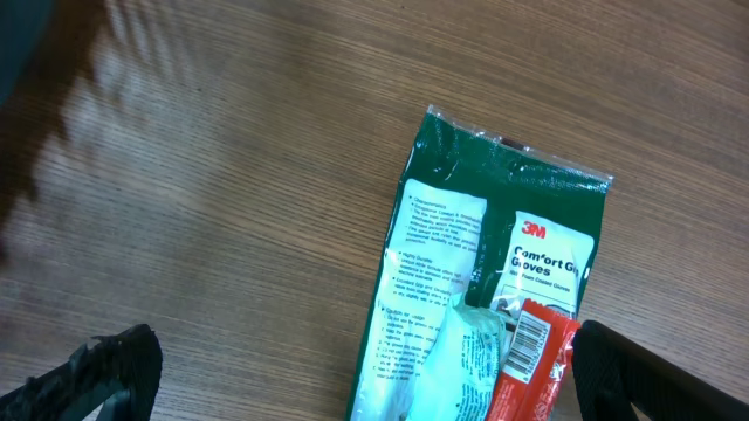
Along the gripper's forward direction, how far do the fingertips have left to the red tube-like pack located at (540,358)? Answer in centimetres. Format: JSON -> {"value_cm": 6.5}
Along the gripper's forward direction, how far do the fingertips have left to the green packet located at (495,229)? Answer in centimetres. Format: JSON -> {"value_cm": 13.1}
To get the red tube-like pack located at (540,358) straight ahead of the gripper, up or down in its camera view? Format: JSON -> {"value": "down"}
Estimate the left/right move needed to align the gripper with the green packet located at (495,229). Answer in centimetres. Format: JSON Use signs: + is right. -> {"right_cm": 7.3}
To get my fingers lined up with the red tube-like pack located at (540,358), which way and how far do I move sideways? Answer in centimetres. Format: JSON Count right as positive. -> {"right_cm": 8.2}
